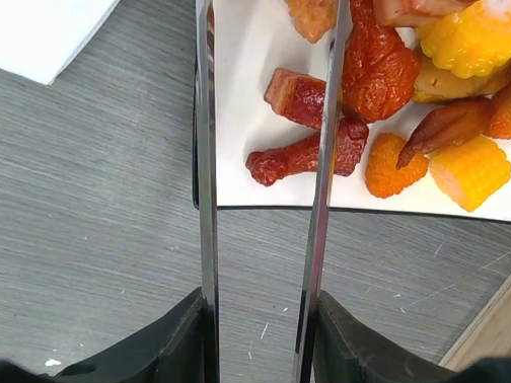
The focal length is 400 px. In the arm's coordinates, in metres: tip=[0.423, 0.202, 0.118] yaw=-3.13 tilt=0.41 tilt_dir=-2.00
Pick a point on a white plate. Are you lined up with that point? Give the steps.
White plate: pixel (257, 37)
Spot straight below the gripper: (236, 212)
Error right in the picture ≈ 0.013 m
Error up in the picture ≈ 0.085 m
Picture right, in the arm's axes = (cos(yaw), sin(yaw)) = (cos(-3.13), sin(-3.13)) = (-1.000, -0.012)
Picture up, in the arm's axes = (-sin(yaw), cos(yaw)) = (0.012, -1.000)
Move = error right · picture right + error up · picture up = 0.013 · (-1.000, -0.012) + 0.085 · (0.012, -1.000) = (-0.012, -0.085) m
Goal = tip + move = (0.423, 0.202) + (-0.012, -0.085) = (0.411, 0.117) m
Length of the move = √((-0.012)² + (-0.085)²) = 0.086 m
Lined up (within 0.02 m)? 0.086 ≥ 0.02, so no
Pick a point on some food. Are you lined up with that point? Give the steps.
Food: pixel (470, 171)
Spot straight below the gripper: (236, 212)
Error right in the picture ≈ 0.121 m
Error up in the picture ≈ 0.023 m
Picture right, in the arm's axes = (cos(yaw), sin(yaw)) = (cos(-3.13), sin(-3.13)) = (-1.000, -0.012)
Picture up, in the arm's axes = (-sin(yaw), cos(yaw)) = (0.012, -1.000)
Move = error right · picture right + error up · picture up = 0.121 · (-1.000, -0.012) + 0.023 · (0.012, -1.000) = (-0.121, -0.024) m
Goal = tip + move = (0.423, 0.202) + (-0.121, -0.024) = (0.302, 0.178) m
Length of the move = √((-0.121)² + (-0.024)²) = 0.123 m
Lined up (within 0.02 m)? 0.123 ≥ 0.02, so no
